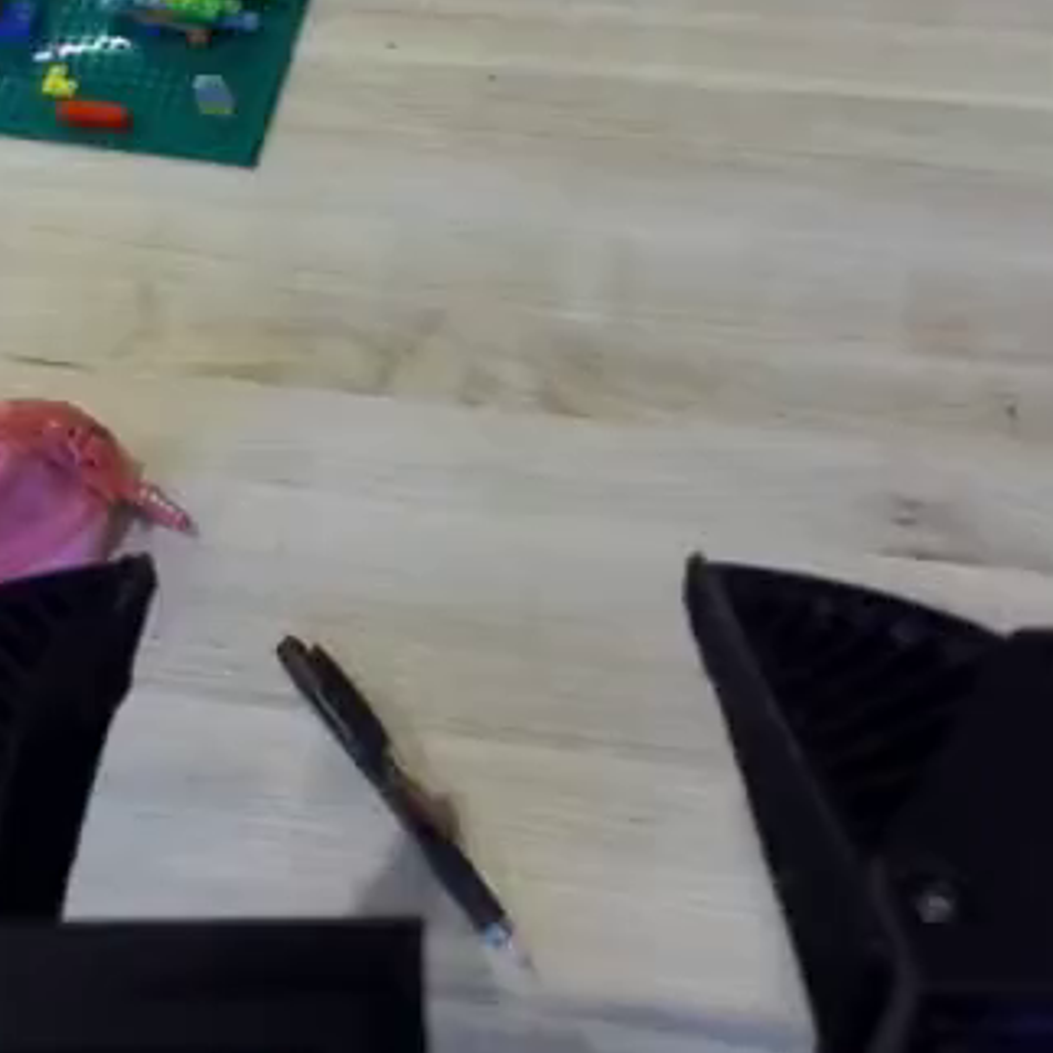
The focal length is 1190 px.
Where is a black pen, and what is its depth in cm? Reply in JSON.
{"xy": [317, 676], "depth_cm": 44.5}
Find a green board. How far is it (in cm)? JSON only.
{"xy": [128, 63], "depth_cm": 58.2}
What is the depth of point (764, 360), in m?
0.50
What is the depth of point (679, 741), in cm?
43.4
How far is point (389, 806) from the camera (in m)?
0.43
